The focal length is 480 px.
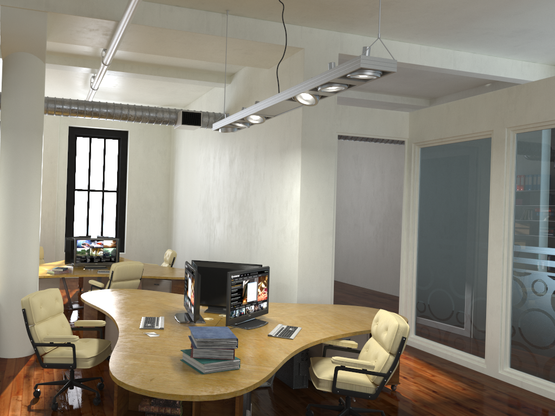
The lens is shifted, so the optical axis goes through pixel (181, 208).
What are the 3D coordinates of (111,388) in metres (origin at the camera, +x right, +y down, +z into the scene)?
(-0.72, 1.86, 4.94)

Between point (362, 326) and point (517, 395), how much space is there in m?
1.94

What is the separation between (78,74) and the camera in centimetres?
938

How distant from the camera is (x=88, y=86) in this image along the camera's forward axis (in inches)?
407

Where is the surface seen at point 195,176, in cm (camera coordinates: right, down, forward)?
(33, -73, 1102)

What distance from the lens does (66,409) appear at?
4.41 metres

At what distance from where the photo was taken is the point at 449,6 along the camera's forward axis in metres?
5.83

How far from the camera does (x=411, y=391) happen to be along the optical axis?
16.8 ft

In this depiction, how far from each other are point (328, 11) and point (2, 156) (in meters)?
4.45

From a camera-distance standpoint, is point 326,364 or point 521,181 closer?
point 326,364

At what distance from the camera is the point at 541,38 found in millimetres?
6758

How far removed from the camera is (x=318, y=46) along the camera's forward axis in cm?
667

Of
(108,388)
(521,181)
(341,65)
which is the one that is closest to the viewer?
(341,65)

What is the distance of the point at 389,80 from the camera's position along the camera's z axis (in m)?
9.10

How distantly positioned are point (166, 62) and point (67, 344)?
18.4 feet

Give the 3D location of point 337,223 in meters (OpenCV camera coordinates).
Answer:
(4.42, 0.44, 13.57)

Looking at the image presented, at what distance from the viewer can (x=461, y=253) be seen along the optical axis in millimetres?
6254

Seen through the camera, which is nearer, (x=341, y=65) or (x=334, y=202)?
(x=341, y=65)

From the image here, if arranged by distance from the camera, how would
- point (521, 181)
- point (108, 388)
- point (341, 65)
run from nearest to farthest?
point (341, 65), point (108, 388), point (521, 181)

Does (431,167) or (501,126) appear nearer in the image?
(501,126)

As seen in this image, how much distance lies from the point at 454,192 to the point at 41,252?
754 centimetres

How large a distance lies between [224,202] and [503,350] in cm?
501

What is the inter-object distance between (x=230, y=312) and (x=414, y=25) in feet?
15.6
